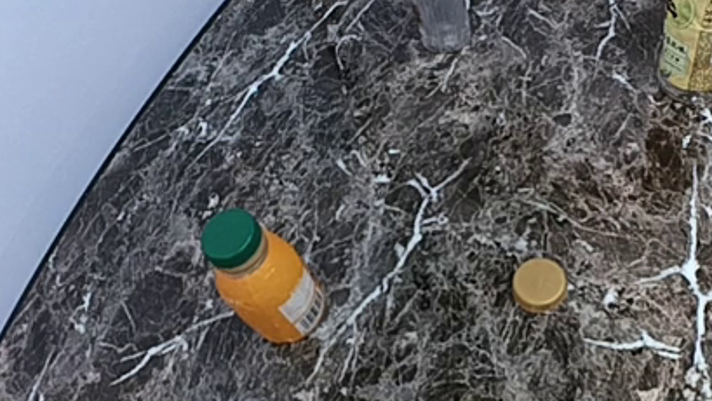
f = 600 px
From the camera's view, the space between the tan-brown cap located at (537, 286) and the dark green cap located at (232, 237) lies on which side of the dark green cap located at (232, 237), left or right? Format: JSON
=> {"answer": "right"}
Moving the dark green cap located at (232, 237) away from the photo's centre by pulling: which side is the puller on, right or left? Format: JSON
=> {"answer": "left"}
Is it untrue that the short orange bottle located at (261, 279) is not left of the tan-brown cap located at (537, 286)? Format: JSON
=> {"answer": "yes"}
